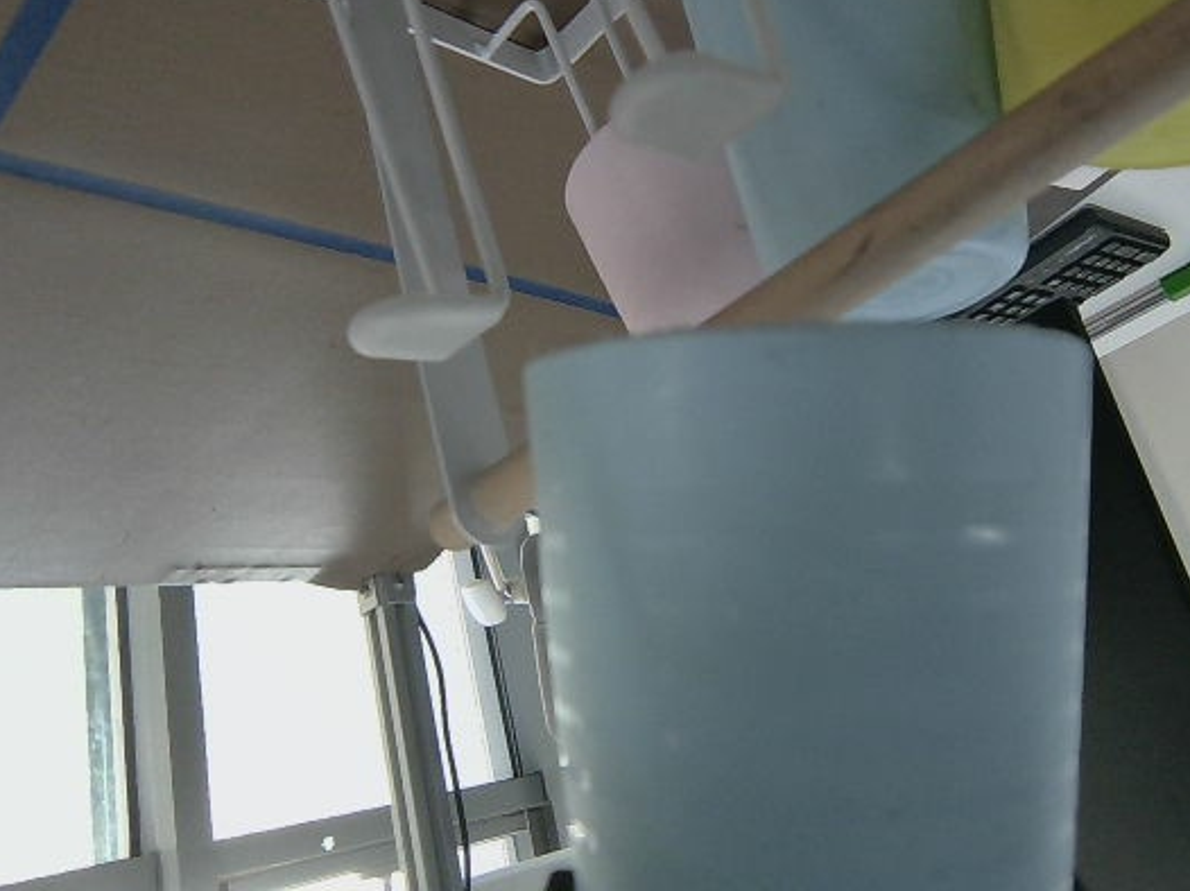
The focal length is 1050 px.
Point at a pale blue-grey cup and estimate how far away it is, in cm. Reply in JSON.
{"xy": [817, 528], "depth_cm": 9.8}
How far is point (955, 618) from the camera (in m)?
0.101
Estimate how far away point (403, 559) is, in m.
0.796
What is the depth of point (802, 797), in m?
0.099
